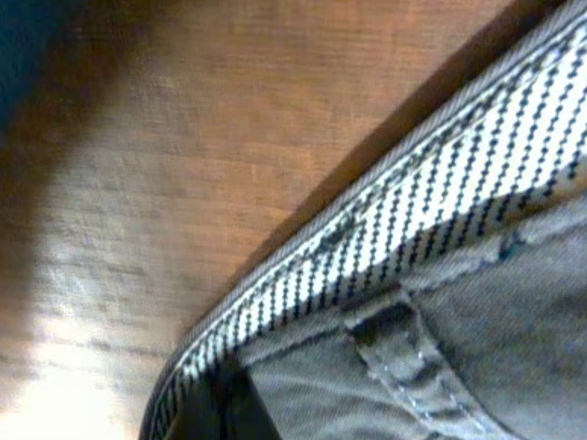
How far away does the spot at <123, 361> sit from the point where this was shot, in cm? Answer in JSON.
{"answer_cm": 9.6}
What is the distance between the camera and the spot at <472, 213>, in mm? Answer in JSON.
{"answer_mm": 78}
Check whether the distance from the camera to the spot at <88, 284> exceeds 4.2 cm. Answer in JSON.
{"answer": true}
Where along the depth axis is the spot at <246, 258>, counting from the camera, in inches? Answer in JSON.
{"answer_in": 3.3}
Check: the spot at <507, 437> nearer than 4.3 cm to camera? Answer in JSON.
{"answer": false}
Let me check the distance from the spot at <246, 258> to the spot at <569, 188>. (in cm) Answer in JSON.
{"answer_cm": 4.9}
